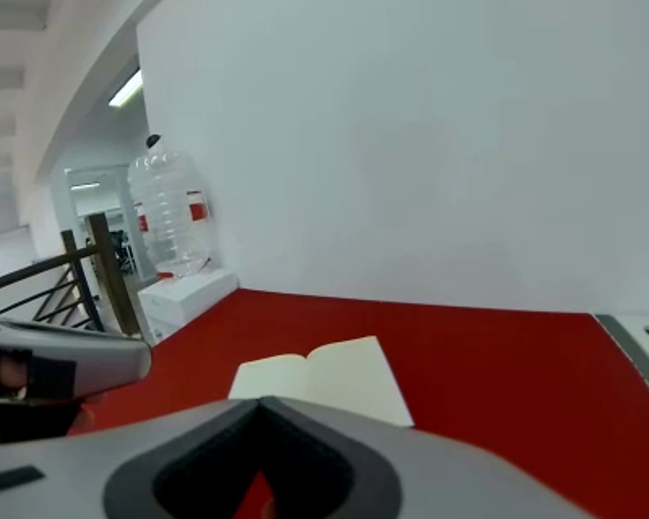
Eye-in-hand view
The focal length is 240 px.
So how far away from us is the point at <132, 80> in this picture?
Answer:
2220 mm.
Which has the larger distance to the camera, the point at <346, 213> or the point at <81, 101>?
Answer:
The point at <81, 101>.
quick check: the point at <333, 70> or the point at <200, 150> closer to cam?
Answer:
The point at <333, 70>.
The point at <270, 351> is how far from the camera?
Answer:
535 mm.
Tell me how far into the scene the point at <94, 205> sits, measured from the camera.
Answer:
3421 mm.
